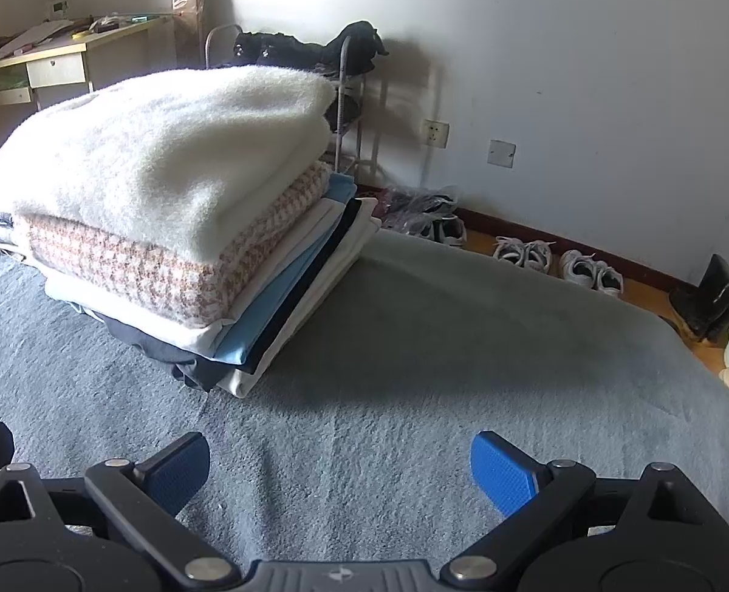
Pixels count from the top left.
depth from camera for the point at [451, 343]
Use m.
0.471 m
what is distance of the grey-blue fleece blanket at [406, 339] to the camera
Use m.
0.469 m
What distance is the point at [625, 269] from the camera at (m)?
1.466 m
